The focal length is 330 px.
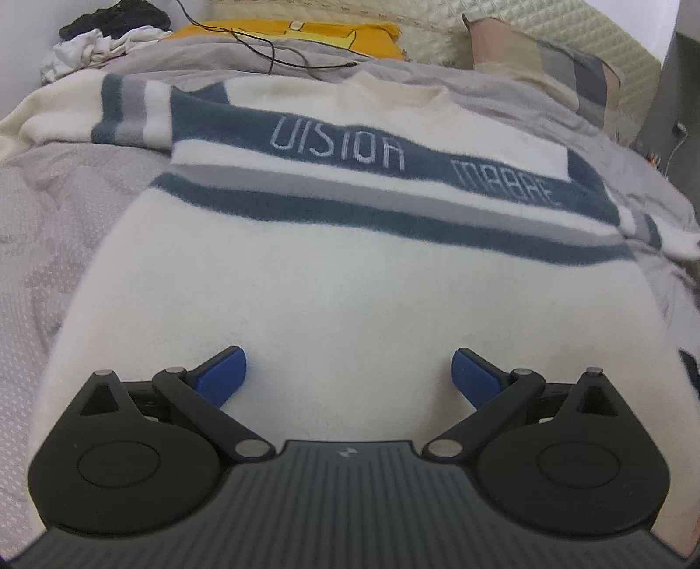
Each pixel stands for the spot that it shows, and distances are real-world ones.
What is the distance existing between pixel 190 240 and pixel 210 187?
6.2 centimetres

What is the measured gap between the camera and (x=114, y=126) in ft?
0.856

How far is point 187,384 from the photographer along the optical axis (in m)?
0.093

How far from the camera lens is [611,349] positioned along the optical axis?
7.41 inches

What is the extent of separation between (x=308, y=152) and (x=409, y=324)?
0.637 feet

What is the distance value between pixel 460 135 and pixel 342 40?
458 millimetres

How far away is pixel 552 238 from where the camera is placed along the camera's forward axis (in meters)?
0.268

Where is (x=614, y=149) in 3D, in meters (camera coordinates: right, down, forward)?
(0.784, -0.381, 0.693)

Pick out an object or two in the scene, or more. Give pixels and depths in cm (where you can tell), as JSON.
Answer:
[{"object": "sweater", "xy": [350, 263], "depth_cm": 20.2}, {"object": "bed", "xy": [53, 219]}]

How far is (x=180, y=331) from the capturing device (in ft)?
0.490

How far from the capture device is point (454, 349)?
17.4 cm

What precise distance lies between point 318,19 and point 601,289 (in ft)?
3.349

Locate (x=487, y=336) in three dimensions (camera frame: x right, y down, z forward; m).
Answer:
(0.081, 0.036, 0.183)

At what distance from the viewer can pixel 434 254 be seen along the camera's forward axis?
222 mm

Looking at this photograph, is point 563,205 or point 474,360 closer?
point 474,360

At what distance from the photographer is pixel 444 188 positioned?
0.289 meters

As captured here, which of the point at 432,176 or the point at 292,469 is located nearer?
the point at 292,469

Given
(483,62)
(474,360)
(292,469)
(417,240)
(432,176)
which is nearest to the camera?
(292,469)
